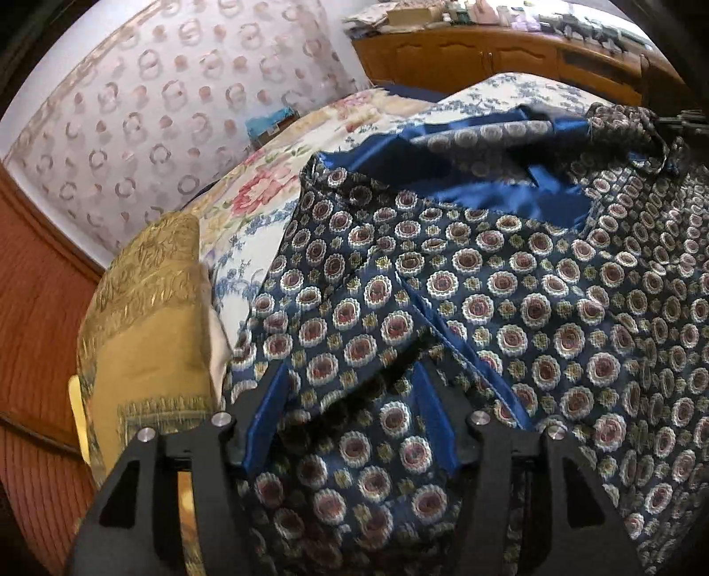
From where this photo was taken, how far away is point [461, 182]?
17.2 centimeters.
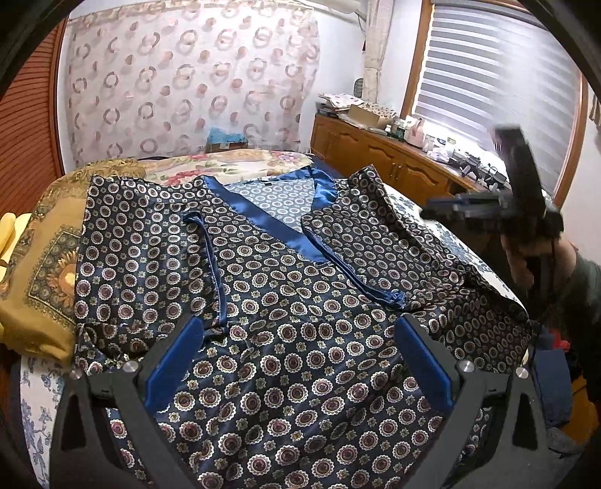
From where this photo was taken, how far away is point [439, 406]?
5.5 centimeters.
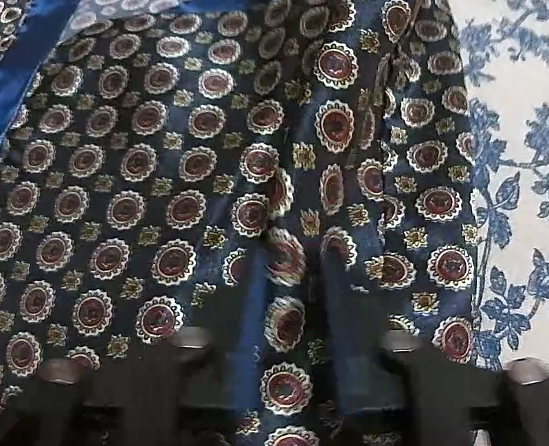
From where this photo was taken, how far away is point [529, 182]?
15.3 centimeters.
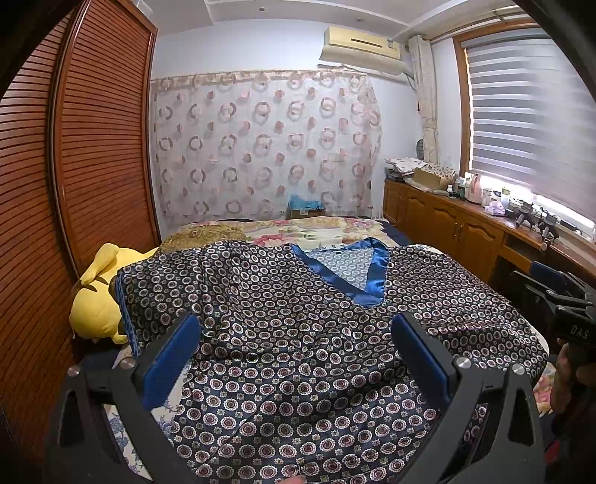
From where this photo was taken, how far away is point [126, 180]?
85.3 centimeters.
